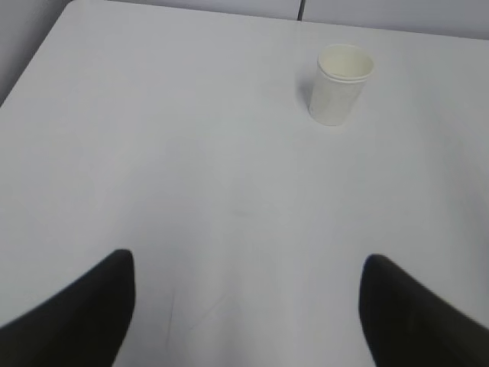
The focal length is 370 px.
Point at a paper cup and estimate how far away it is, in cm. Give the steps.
Location: (345, 65)
Endpoints: (314, 118), (355, 47)
Size in pixels = sqrt((355 - 314)^2 + (118 - 47)^2) = 82 px
True size: about 10.1 cm
Depth = focal length * true size / size in pixels = 370 * 10.1 / 82 = 45.6 cm
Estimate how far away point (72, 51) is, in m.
0.55
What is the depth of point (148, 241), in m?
0.37
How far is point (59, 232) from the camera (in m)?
0.37
